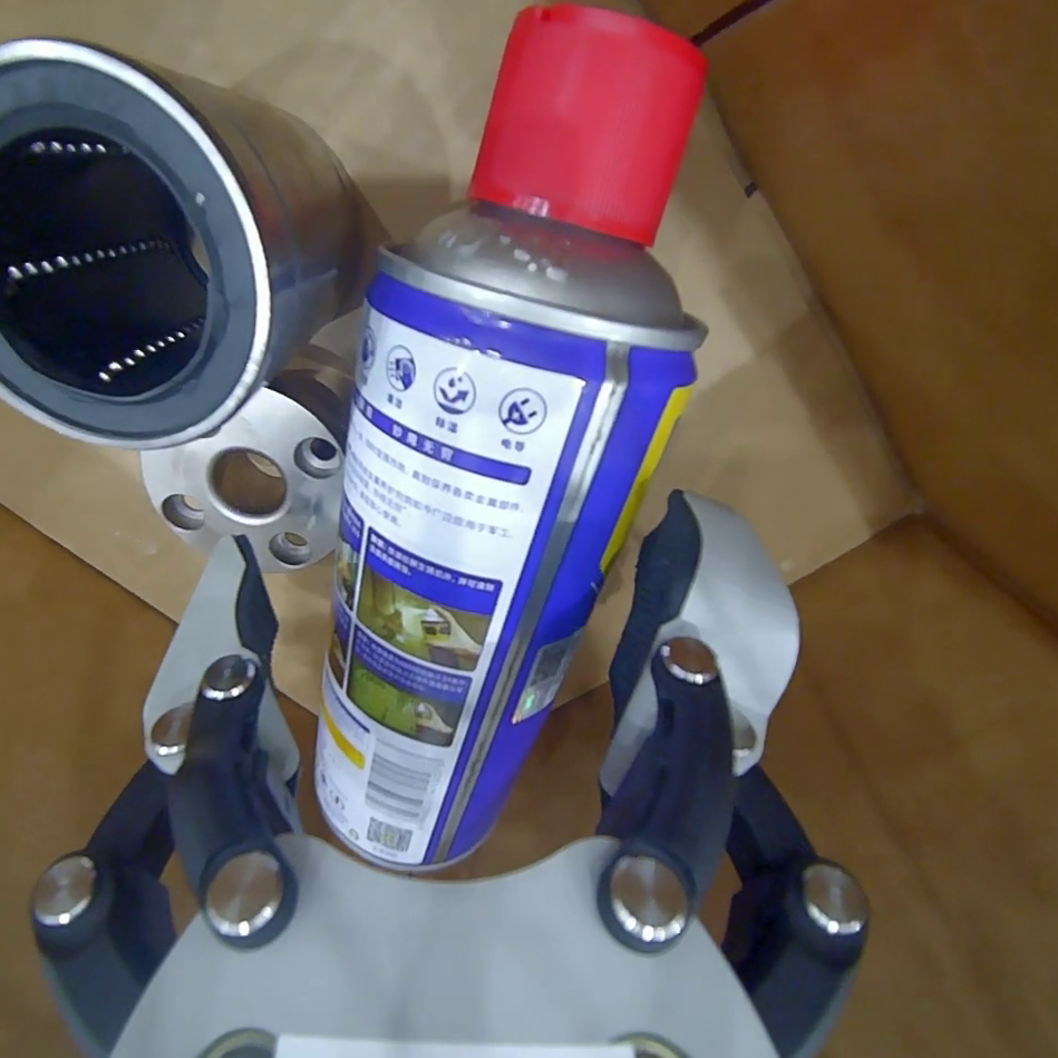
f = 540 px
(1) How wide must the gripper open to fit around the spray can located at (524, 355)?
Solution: About 0.053 meters, judging by the image.
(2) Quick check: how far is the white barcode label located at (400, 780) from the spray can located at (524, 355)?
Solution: Straight line: 0.102 meters.
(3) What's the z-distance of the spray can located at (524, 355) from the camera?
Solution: 0.070 meters.
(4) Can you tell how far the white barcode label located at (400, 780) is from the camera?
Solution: Close to 0.126 meters.
